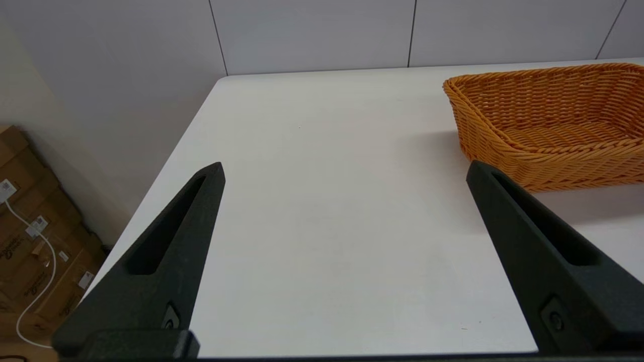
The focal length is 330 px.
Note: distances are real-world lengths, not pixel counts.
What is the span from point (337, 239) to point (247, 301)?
11.2 centimetres

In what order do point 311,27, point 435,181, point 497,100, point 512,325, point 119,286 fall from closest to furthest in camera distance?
point 119,286, point 512,325, point 435,181, point 497,100, point 311,27

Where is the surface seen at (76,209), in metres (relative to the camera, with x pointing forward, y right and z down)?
(1.047, -0.817, 0.078)

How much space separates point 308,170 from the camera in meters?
0.449

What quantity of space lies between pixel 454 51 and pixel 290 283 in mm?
610

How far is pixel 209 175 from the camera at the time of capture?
108 millimetres

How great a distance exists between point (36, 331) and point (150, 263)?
1210 millimetres

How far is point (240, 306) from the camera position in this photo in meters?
0.300

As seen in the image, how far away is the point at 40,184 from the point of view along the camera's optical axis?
91.4 centimetres

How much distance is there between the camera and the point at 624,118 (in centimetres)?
47.8

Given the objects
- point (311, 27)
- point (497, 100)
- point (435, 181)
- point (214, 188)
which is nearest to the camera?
point (214, 188)

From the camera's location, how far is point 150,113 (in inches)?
30.45

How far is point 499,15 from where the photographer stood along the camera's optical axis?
0.636m

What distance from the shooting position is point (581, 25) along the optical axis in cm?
65.3

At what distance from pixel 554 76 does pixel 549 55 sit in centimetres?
30.4

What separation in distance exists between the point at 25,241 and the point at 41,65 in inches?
19.27

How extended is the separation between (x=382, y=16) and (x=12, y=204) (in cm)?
102.0

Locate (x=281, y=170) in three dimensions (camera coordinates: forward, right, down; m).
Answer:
(0.451, -0.063, -0.020)

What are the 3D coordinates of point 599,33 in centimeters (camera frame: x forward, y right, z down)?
(66.4, 56.3, -31.4)

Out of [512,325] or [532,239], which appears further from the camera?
[512,325]

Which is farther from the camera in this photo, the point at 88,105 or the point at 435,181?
the point at 88,105

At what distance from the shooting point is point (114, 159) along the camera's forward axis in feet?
2.868
